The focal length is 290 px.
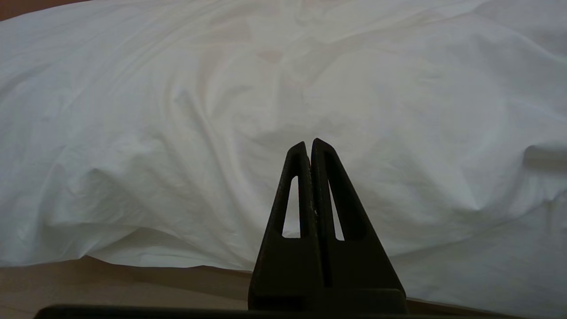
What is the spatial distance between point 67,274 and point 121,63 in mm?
762

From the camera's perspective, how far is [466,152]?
236 mm

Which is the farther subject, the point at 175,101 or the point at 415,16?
the point at 415,16

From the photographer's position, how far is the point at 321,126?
0.869 ft

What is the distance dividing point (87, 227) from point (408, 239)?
38.2cm

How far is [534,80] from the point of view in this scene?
268 millimetres

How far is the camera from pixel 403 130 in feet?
0.812

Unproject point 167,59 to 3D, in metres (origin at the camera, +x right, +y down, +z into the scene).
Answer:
(-0.133, -0.121, 0.328)

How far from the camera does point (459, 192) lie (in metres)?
0.236

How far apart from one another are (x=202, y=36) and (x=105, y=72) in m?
0.126

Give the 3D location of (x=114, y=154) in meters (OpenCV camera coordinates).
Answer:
(-0.177, -0.011, 0.301)

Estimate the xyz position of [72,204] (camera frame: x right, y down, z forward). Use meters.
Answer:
(-0.244, 0.047, 0.331)

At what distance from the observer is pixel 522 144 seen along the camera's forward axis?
0.778ft

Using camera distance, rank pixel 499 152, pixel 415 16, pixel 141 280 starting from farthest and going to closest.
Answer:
pixel 141 280, pixel 415 16, pixel 499 152

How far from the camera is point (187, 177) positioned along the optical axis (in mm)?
300

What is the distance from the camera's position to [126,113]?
0.305 metres

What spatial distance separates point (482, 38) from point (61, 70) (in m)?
0.491

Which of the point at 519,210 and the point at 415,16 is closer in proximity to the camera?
the point at 519,210

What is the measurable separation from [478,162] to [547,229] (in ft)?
0.293

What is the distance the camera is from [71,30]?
464 mm

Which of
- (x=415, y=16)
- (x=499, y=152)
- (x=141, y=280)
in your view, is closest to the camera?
(x=499, y=152)

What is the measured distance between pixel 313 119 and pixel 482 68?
16.7 cm

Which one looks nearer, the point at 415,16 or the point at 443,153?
the point at 443,153
